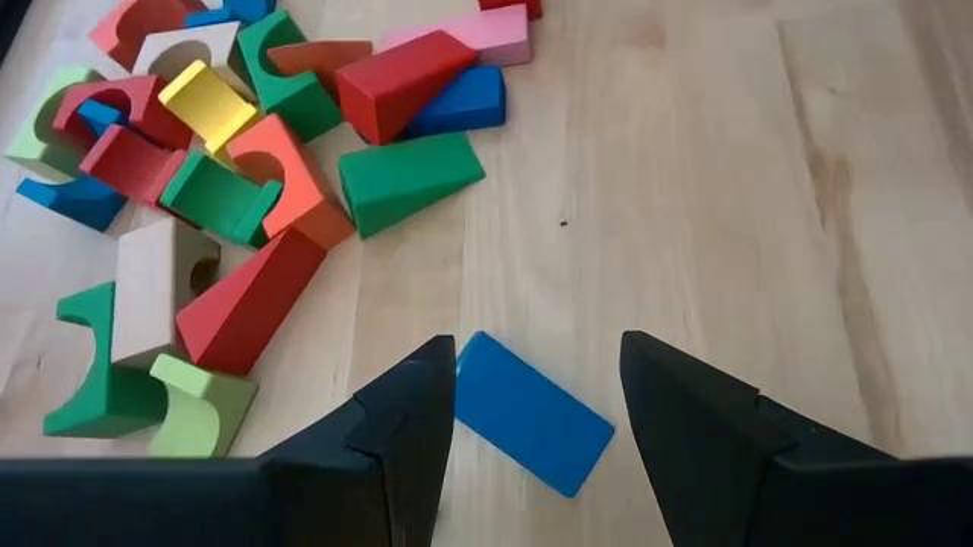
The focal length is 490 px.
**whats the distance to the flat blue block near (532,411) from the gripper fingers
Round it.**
approx 7 centimeters

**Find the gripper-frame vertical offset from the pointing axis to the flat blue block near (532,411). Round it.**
5 centimeters down

